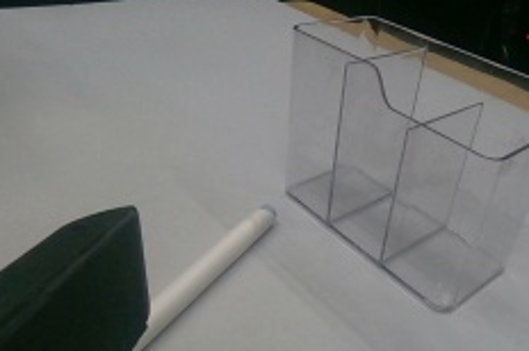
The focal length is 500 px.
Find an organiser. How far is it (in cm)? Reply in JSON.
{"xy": [422, 128], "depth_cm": 20.4}
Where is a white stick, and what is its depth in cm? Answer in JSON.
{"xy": [206, 270], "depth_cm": 22.9}
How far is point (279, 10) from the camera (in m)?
0.673
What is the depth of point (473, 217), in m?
0.203
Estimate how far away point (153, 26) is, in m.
0.552
